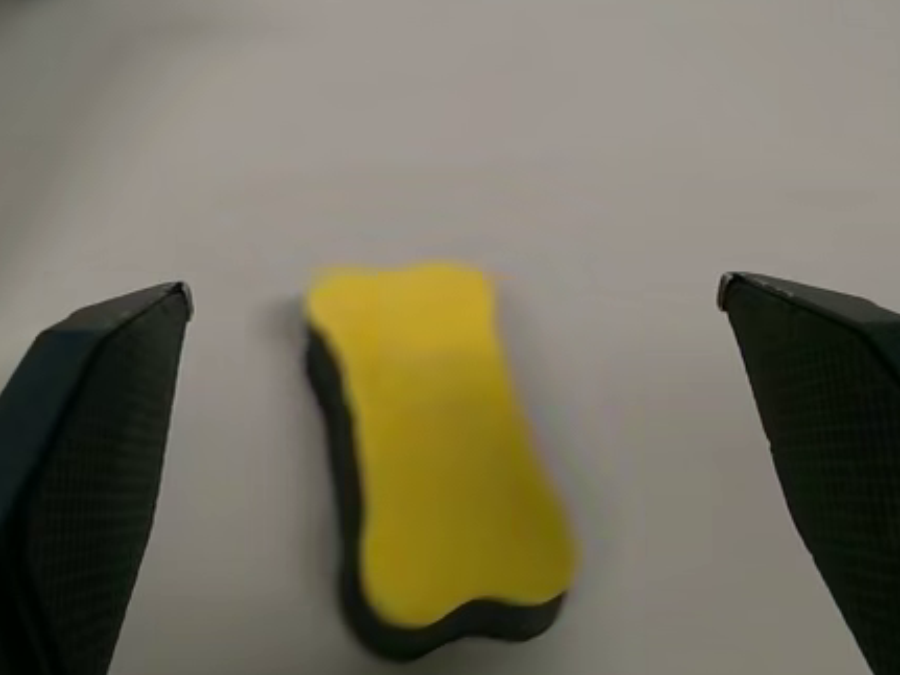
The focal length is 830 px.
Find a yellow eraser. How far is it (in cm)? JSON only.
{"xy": [435, 446], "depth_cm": 14.4}
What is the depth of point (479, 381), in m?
0.155
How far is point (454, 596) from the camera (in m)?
0.126
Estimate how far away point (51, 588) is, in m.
0.062
